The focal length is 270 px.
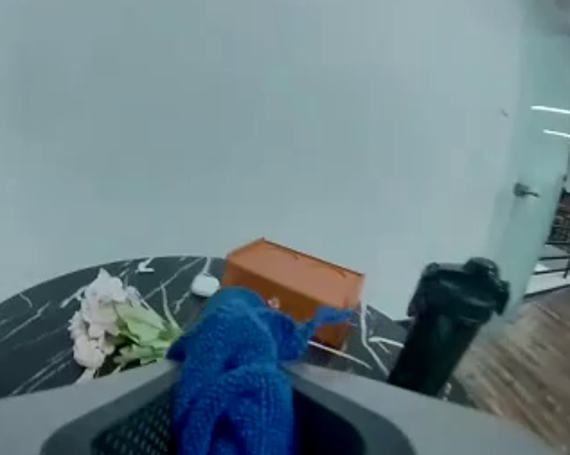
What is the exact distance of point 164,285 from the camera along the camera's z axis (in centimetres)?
50.6

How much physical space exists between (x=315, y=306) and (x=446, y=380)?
0.22 m

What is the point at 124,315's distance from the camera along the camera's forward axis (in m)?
0.29

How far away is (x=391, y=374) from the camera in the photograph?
1.163 ft

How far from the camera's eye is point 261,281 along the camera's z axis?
47.7 cm

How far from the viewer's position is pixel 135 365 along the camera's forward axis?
30.5cm

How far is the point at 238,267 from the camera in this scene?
1.639ft

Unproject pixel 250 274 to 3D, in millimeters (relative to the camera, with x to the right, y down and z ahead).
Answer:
(-61, 86, 487)

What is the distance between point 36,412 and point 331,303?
0.42 meters

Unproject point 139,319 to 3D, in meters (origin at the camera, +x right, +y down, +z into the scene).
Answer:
(-0.186, 0.121, 0.308)

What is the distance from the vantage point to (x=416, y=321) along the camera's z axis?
318 mm

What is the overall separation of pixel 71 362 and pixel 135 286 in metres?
0.21

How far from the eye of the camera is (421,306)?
1.016ft

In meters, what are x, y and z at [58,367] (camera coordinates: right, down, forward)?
(-0.292, 0.190, 0.256)

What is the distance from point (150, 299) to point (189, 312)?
83 millimetres

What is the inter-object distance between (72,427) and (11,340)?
16.99 inches

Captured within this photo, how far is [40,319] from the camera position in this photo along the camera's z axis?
320 mm
